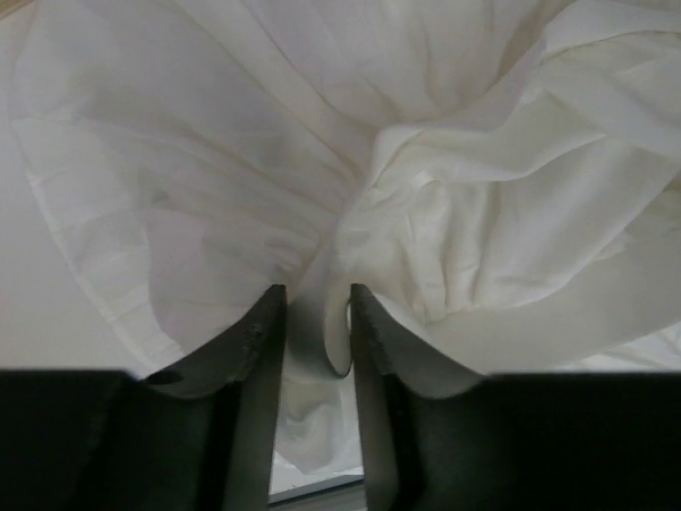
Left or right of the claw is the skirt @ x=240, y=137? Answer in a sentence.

It's left for the skirt @ x=240, y=137.

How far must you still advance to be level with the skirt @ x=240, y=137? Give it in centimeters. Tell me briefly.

7.2cm ahead.

